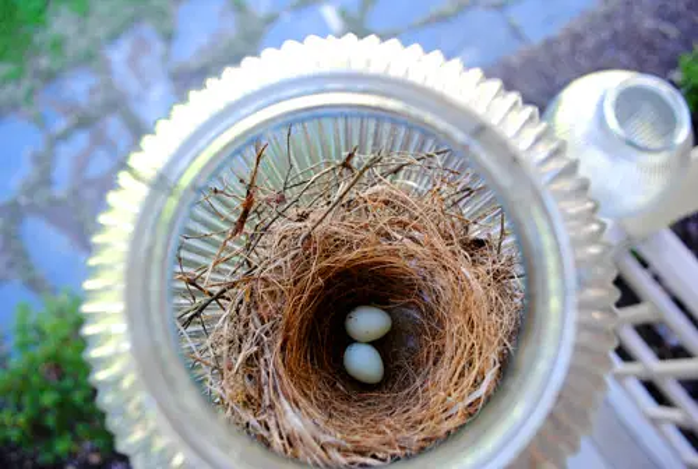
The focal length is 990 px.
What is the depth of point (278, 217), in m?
0.37
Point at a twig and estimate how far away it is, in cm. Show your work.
Pixel: (344, 193)
Edge pixels: (302, 242), (379, 154)
Span in pixels = √((379 − 302)² + (242 − 154)²) = 117 px
Real span ≈ 4.3 cm
Distance from the camera = focal length × real span / span in pixels = 990 × 4.3 / 117 = 36.4 cm
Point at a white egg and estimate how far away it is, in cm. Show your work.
Pixel: (367, 323)
Edge pixels: (345, 325), (391, 321)
Span in pixels = √((391 − 345)² + (325 − 321)²) = 46 px
Real span ≈ 1.9 cm
Distance from the camera = focal length × real span / span in pixels = 990 × 1.9 / 46 = 40.9 cm
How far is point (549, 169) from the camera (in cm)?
34.1
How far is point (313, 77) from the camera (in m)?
0.33
